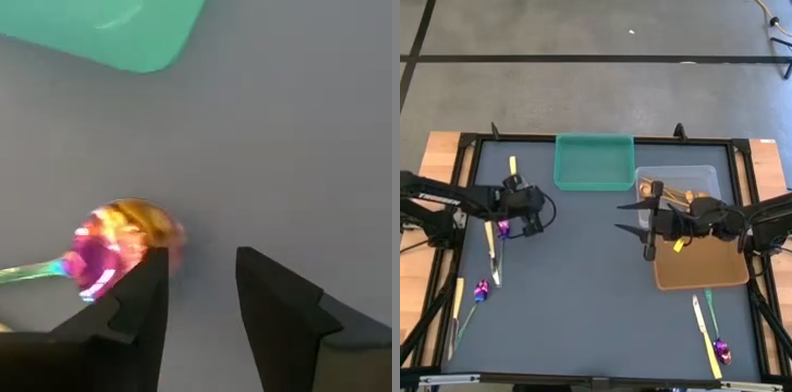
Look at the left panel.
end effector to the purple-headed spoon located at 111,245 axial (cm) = 2.9
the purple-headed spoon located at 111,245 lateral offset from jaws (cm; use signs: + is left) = 3.3
